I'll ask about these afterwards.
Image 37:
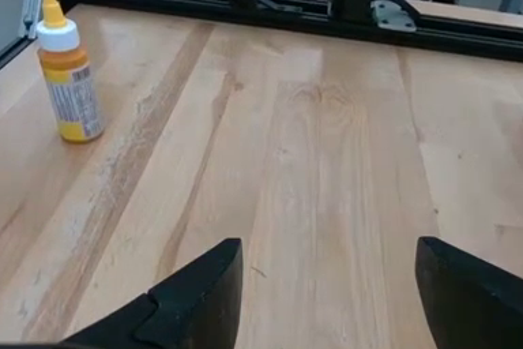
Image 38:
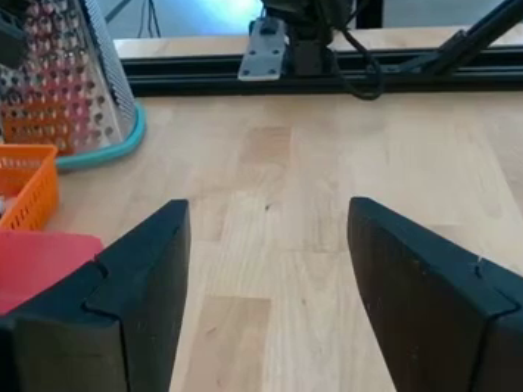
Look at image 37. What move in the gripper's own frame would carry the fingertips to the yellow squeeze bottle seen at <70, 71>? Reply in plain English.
To land the fingertips on the yellow squeeze bottle seen at <70, 71>, translate the gripper 171 mm left, 17 mm up and 237 mm forward.
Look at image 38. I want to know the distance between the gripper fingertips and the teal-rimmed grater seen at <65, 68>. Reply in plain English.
The straight-line distance between the gripper tips and the teal-rimmed grater seen at <65, 68> is 391 mm.
